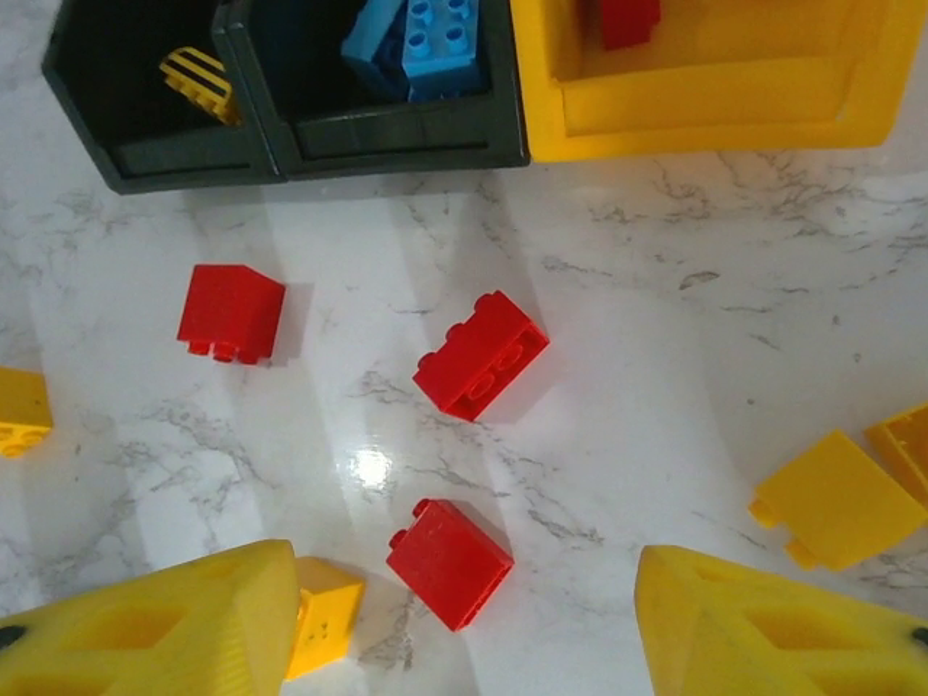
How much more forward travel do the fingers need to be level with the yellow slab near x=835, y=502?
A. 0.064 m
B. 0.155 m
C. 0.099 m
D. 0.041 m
A

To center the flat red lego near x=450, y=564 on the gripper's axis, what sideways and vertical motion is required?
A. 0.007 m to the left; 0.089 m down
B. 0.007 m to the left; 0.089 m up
A

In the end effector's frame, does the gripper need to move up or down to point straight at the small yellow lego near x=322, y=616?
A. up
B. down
B

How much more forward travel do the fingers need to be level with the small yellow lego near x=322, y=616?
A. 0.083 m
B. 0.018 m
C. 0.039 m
A

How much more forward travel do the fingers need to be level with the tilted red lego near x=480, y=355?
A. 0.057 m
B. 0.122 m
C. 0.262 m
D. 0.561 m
B

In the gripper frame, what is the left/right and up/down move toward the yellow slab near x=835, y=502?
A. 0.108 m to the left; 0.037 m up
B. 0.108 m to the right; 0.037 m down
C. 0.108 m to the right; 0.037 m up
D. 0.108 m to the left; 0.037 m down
B

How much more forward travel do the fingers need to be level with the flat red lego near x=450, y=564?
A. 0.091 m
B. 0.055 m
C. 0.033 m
A

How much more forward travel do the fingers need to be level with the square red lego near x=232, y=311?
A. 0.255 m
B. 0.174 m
B

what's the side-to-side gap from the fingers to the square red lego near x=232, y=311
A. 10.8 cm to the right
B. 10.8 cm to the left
B

